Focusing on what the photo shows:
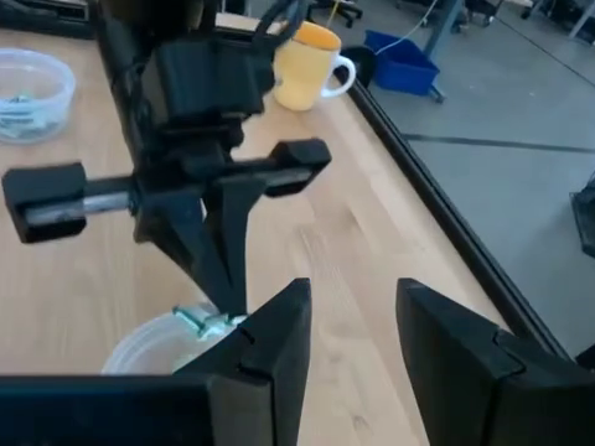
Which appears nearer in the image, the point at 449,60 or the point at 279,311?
the point at 279,311

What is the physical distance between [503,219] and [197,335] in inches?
85.57

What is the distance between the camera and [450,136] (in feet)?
8.394

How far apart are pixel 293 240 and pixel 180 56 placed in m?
0.247

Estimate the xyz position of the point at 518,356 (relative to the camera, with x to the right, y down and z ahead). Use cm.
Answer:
(3.5, 2.1, 6.2)

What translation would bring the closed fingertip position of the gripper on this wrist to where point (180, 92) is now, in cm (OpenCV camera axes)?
(-6.9, -7.9, 7.9)

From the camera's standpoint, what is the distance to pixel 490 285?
0.427 meters

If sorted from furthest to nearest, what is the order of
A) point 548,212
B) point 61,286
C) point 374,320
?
point 548,212 > point 374,320 > point 61,286

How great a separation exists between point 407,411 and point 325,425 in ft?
0.229

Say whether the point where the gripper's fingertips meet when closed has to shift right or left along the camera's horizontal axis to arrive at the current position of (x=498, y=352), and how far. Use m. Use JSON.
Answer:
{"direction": "right", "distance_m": 0.018}

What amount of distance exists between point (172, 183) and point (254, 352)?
6.71 inches

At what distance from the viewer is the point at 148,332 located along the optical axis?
25.4cm

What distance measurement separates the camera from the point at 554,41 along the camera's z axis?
16.797ft

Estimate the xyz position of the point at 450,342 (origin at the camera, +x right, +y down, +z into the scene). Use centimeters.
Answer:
(2.8, 2.2, 7.1)

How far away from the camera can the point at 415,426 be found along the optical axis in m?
0.304

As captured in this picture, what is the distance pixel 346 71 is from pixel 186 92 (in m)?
0.472

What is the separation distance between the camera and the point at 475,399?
0.208 feet

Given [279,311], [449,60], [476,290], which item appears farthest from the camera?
[449,60]

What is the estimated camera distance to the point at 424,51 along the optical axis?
3.009 metres

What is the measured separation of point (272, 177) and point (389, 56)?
109.65 inches

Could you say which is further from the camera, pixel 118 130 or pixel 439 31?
pixel 439 31

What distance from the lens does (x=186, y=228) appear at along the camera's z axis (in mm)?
221

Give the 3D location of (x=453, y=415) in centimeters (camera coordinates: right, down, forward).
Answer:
(2.8, 3.5, 7.1)

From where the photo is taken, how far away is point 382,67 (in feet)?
8.721

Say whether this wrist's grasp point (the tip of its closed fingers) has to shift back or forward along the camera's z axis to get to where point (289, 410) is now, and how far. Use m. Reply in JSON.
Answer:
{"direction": "back", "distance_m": 0.036}

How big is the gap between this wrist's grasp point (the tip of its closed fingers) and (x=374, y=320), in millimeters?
272

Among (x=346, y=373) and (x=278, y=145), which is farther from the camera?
(x=346, y=373)
